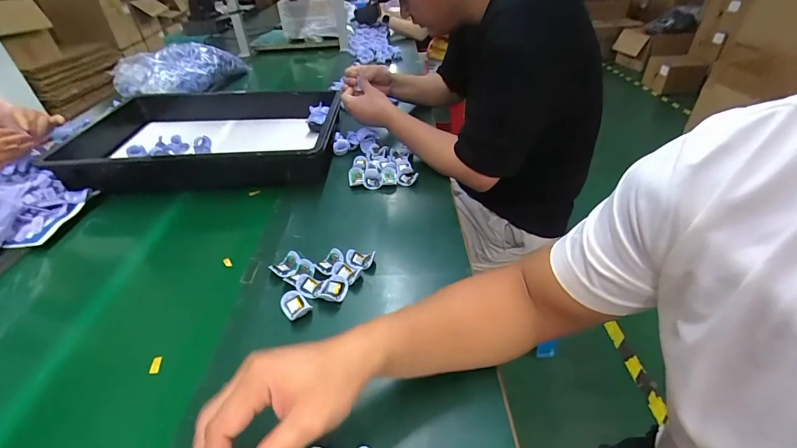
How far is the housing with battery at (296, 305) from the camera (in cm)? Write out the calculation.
Opposite edges: (284, 293), (303, 316)
Actual size ≈ 3.9 cm
Size in pixels = √((303 − 284)² + (316 − 293)²) = 30 px
Focal length ≈ 360 px
Depth = focal length × actual size ÷ size in pixels = 360 × 3.9 ÷ 30 = 46.8 cm
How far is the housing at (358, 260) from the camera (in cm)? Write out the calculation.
Opposite edges: (345, 257), (374, 257)
Actual size ≈ 4.4 cm
Size in pixels = 374 − 345 = 29 px
Depth = focal length × actual size ÷ size in pixels = 360 × 4.4 ÷ 29 = 54.6 cm
